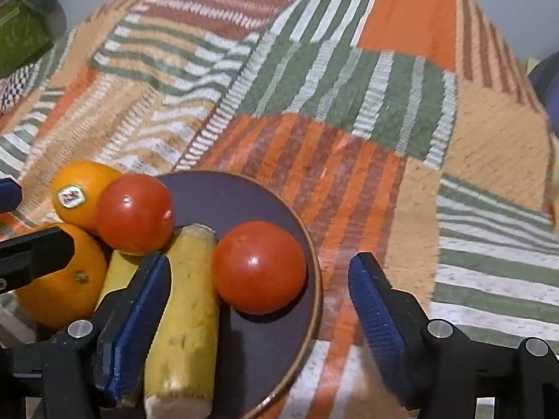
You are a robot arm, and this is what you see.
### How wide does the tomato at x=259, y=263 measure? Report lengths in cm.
4.8 centimeters

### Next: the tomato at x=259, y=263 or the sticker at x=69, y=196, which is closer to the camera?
The tomato

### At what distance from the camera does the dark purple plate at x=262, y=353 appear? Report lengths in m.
0.166 meters

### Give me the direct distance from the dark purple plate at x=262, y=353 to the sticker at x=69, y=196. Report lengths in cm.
14.9 centimeters

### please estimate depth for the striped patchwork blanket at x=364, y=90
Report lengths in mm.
297 millimeters

